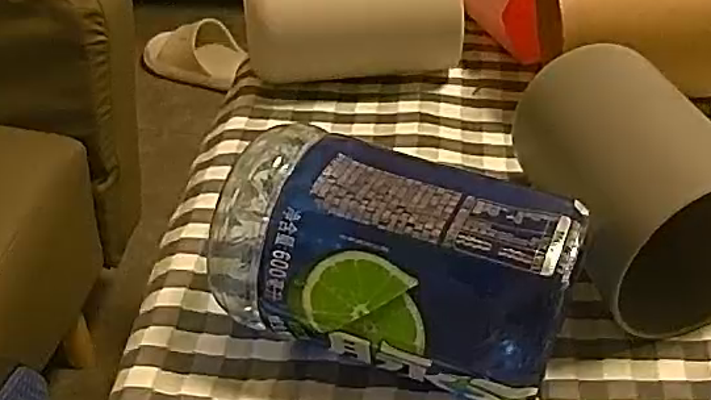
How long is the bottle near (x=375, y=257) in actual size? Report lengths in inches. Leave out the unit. 4.2
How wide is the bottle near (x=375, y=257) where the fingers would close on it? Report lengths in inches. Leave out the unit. 2.5
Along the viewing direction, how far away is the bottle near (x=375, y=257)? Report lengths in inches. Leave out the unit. 8.9
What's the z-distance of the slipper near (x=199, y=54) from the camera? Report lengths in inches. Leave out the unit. 54.3
